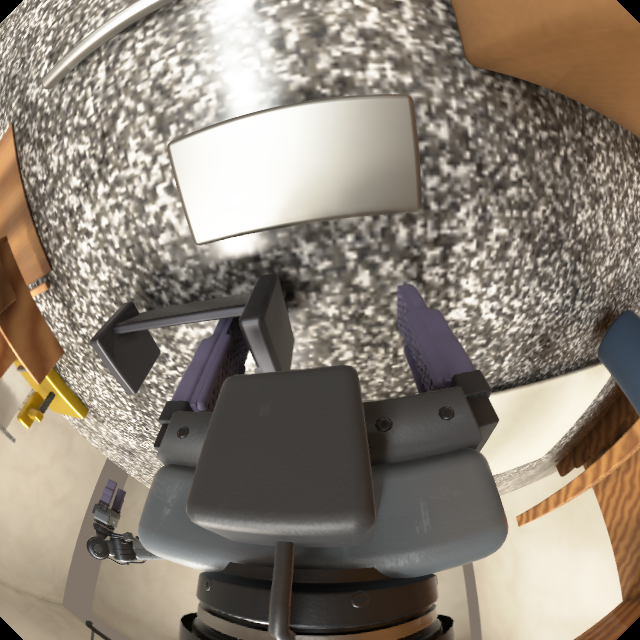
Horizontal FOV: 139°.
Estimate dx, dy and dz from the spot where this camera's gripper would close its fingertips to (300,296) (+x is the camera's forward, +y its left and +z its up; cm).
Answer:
(1.2, 1.2, 1.3)

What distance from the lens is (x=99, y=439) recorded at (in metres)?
0.358

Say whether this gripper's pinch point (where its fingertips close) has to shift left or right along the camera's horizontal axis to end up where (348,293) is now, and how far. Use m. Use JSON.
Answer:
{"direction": "right", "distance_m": 0.019}

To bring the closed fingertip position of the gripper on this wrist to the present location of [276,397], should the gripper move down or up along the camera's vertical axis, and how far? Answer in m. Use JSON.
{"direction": "down", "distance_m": 0.018}

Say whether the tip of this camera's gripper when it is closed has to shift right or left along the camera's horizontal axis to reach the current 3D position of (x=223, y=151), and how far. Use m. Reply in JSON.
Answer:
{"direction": "left", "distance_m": 0.044}

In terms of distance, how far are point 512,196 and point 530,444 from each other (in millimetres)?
412

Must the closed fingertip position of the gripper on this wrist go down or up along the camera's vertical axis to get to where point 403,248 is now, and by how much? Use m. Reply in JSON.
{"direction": "up", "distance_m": 0.041}

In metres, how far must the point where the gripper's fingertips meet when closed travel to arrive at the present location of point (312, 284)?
0.021

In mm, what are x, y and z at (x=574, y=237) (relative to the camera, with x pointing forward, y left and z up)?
(131, -202, 66)

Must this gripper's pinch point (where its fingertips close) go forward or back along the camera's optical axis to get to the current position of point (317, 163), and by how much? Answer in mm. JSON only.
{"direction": "back", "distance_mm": 56}

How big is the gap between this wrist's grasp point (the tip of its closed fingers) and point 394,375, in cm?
9.7

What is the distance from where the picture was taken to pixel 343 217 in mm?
118

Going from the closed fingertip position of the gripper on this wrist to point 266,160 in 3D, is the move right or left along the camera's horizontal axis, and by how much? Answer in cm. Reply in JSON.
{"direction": "left", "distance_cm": 2.4}

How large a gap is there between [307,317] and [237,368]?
0.062m

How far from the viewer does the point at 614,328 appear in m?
0.142

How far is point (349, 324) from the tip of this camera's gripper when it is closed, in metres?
0.033

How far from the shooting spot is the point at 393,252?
15.1 cm

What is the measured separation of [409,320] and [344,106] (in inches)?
4.04

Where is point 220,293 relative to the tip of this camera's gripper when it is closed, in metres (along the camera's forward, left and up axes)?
(0.011, 0.067, 0.015)

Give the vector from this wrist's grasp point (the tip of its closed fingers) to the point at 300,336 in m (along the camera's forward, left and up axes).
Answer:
(0.031, 0.014, -0.015)
